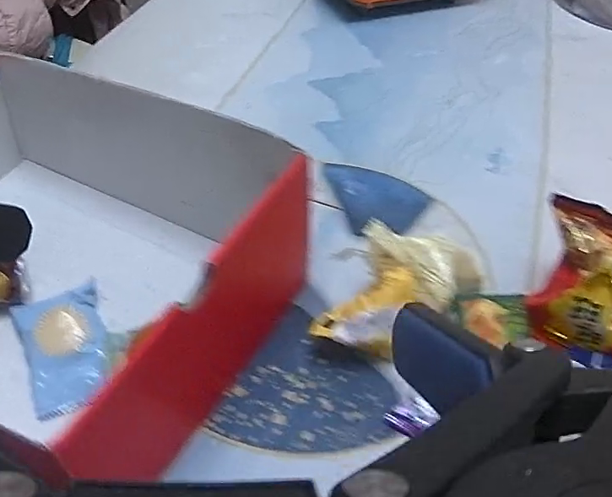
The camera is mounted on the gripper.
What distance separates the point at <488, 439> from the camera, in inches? 2.9 inches
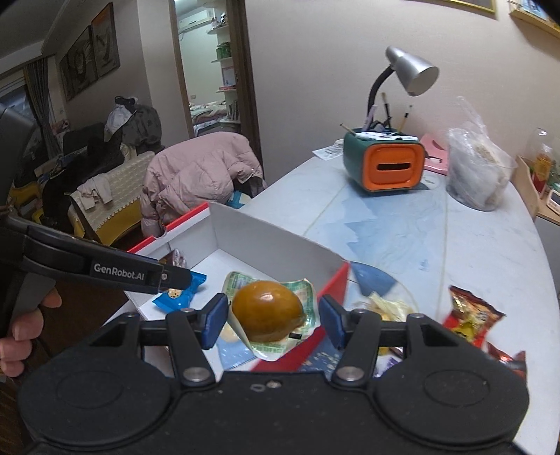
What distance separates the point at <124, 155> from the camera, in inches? 62.9 inches
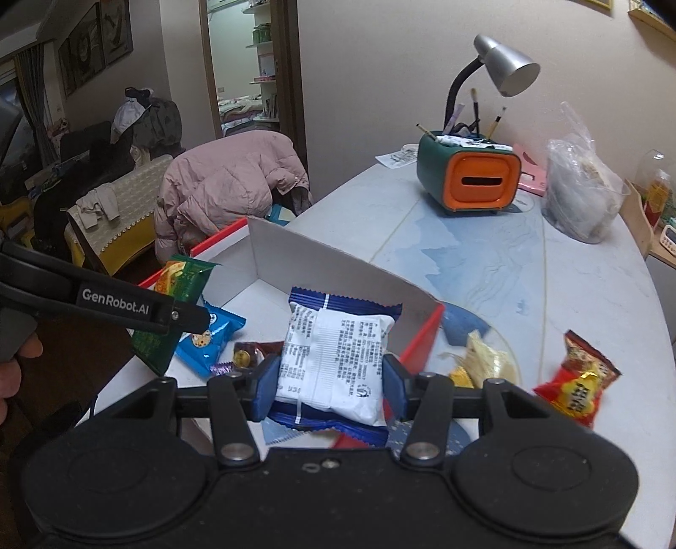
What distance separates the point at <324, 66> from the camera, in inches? 38.4 inches
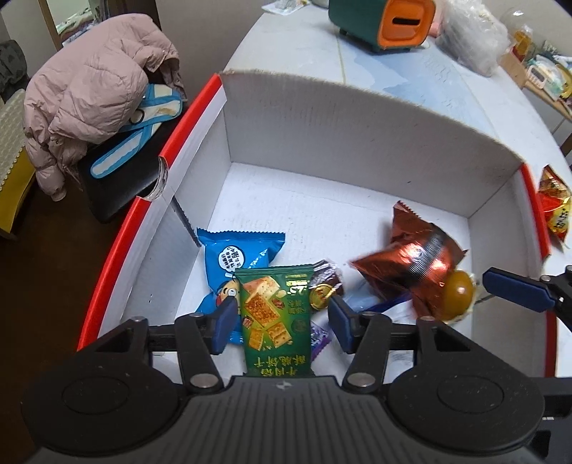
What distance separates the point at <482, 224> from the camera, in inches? 8.6 inches
